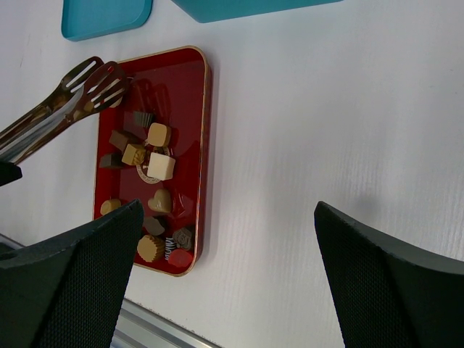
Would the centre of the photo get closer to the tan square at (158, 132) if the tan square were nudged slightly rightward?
yes
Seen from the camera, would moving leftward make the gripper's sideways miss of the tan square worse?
no
